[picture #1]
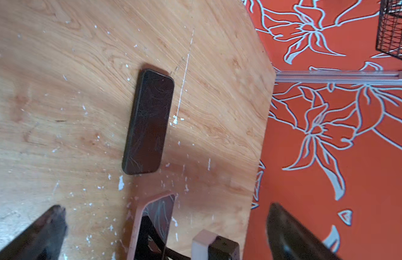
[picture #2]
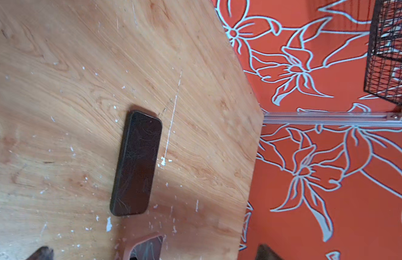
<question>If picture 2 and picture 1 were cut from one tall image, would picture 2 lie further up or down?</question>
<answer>up</answer>
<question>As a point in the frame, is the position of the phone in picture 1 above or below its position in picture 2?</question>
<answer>above</answer>
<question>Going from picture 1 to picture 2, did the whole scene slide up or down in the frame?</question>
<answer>down</answer>
